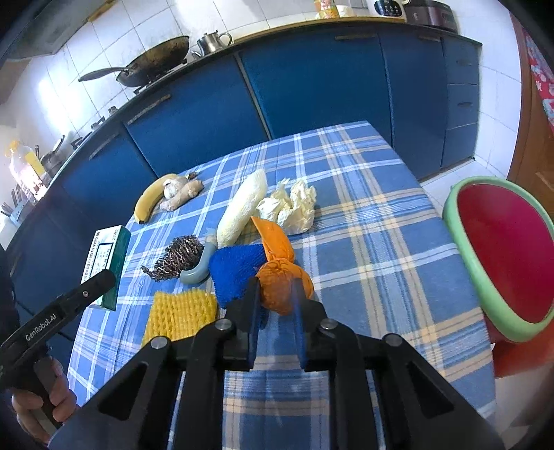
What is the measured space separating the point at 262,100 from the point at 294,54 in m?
0.17

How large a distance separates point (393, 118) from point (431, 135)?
27.8cm

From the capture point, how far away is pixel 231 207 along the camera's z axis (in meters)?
0.22

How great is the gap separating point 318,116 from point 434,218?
0.54m

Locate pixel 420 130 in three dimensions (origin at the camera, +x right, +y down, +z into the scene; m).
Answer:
(0.618, -0.422, 0.678)

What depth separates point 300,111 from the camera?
22.26 inches

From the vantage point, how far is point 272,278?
0.13 m

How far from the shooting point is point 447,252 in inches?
5.74

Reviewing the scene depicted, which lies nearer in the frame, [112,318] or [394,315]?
[394,315]

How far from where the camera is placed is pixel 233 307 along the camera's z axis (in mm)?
89

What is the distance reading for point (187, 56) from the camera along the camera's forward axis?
2.254 feet

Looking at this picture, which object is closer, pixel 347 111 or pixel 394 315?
pixel 394 315

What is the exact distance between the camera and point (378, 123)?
0.64m

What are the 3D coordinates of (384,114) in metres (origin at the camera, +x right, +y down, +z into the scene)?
(0.395, -0.414, 0.614)

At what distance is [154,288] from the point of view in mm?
237

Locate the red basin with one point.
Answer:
[501, 256]

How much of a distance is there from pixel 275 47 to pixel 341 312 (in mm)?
621

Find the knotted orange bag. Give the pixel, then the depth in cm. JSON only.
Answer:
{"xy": [282, 283], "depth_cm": 12.6}

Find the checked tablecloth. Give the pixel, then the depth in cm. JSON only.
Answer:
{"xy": [374, 221], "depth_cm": 19.9}
